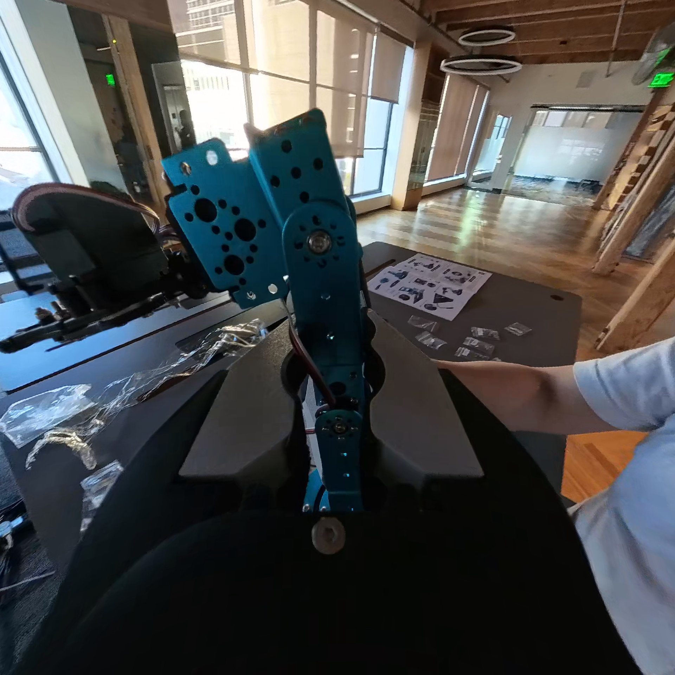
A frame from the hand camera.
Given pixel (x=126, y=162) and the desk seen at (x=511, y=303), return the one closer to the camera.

the desk seen at (x=511, y=303)

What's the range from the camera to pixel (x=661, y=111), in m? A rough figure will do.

4.9 m

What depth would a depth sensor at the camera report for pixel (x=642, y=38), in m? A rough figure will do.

4.8 m

